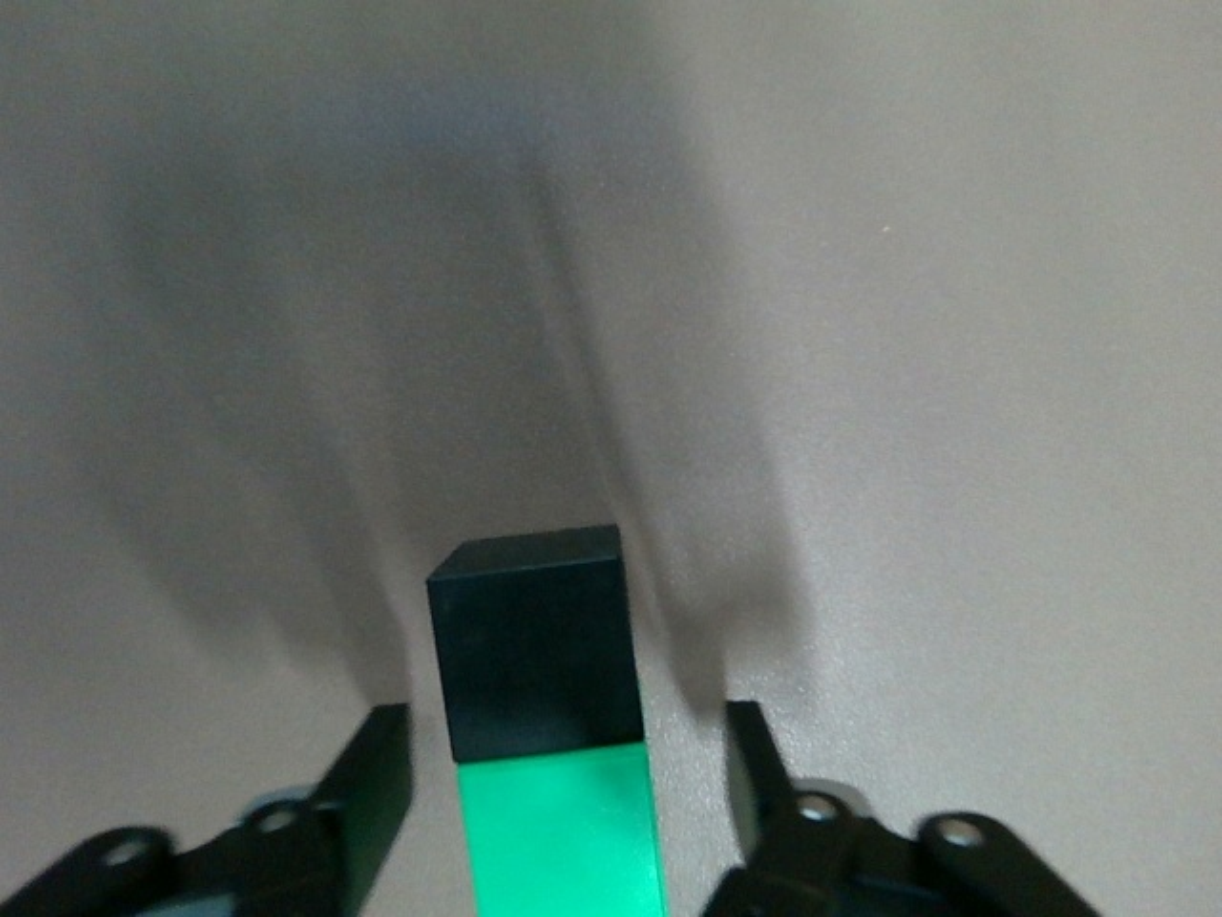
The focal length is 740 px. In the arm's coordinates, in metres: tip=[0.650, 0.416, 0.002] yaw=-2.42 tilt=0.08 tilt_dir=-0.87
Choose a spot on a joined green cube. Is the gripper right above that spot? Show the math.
Joined green cube: at (558, 831)
Going straight down, the gripper lands at: (567, 730)
Error right in the picture ≈ 0.001 m
Error up in the picture ≈ 0.001 m
Picture right, in the arm's axes = (cos(yaw), sin(yaw)) = (cos(-2.42), sin(-2.42)) = (-0.751, -0.661)
Picture up, in the arm's axes = (-sin(yaw), cos(yaw)) = (0.661, -0.751)
Move = error right × picture right + error up × picture up = 0.001 × (-0.751, -0.661) + 0.001 × (0.661, -0.751) = (0.000, -0.001) m
Target = tip + move = (0.650, 0.416) + (0.000, -0.001) = (0.650, 0.415) m
Length of the move = √(0.000² + (-0.001)²) = 0.001 m
Lined up (within 0.02 m)? 0.001 < 0.02, so yes
